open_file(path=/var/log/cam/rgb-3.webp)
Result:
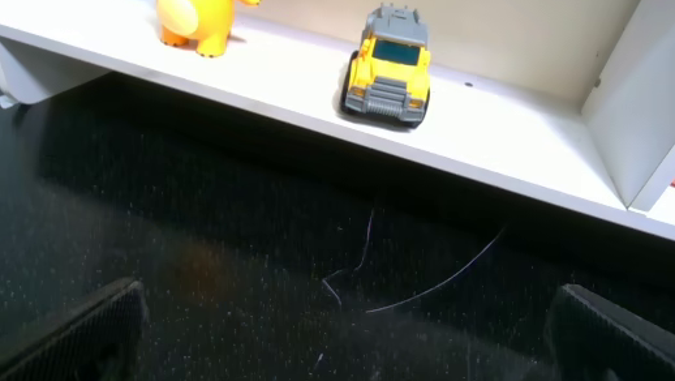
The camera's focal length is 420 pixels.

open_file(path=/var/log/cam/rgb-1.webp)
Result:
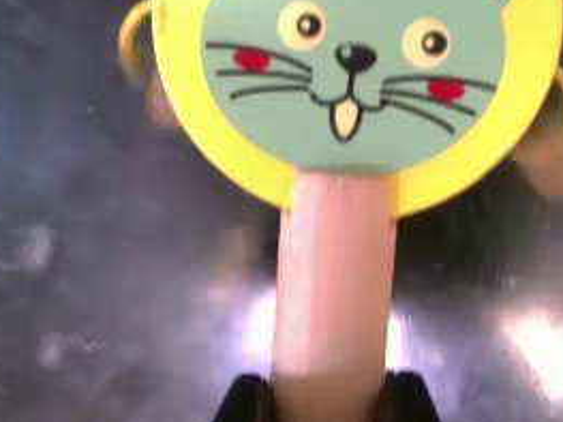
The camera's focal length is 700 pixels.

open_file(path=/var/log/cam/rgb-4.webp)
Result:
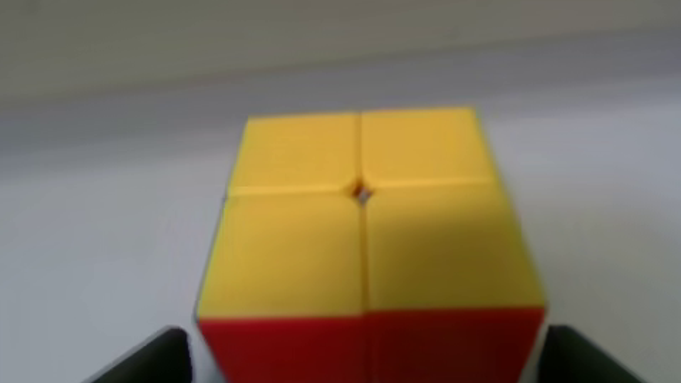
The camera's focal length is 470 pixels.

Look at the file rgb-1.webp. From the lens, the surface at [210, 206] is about 14cm away.
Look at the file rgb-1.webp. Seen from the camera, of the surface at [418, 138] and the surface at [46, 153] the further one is the surface at [46, 153].
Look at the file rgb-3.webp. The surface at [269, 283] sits 29cm from the camera.
